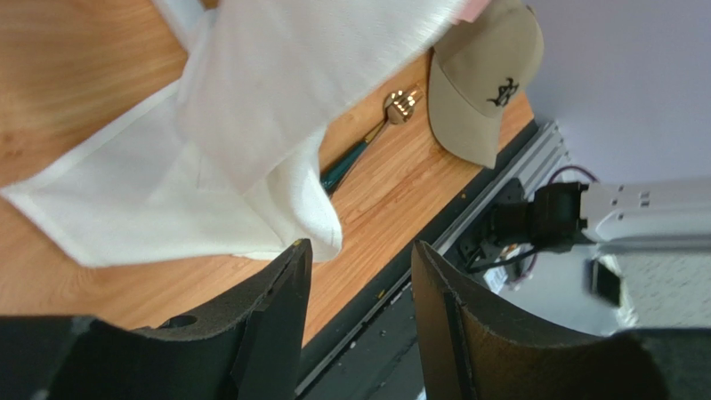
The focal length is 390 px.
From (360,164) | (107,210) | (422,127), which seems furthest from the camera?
(422,127)

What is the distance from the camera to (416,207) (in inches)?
19.63

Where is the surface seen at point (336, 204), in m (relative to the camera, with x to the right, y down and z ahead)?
(-0.021, 0.005, 0.428)

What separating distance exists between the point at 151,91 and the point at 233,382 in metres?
0.335

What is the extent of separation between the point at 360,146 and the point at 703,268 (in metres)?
0.751

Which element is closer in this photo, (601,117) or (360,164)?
(360,164)

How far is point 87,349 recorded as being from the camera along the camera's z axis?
0.034 metres

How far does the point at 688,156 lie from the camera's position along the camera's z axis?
0.657 m

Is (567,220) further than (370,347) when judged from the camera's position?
Yes

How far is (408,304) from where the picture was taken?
469 millimetres

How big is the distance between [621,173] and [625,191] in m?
0.375

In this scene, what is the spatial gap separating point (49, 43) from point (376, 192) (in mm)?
328

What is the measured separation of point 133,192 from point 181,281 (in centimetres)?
8.3

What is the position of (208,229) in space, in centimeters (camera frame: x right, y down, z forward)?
(-13.1, 2.7, 34.5)

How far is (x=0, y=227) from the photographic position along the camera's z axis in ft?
0.875

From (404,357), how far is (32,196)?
0.388 metres

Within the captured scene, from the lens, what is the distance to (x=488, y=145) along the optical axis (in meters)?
0.562

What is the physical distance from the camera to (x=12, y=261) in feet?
0.878

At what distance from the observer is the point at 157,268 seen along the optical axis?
0.318 meters

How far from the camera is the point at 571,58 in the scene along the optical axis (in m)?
0.679

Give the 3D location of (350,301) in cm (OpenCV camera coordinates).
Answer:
(-0.6, 11.3, 42.5)

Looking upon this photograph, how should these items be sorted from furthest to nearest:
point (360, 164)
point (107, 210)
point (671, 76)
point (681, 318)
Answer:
1. point (681, 318)
2. point (671, 76)
3. point (360, 164)
4. point (107, 210)

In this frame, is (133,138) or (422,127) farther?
(422,127)
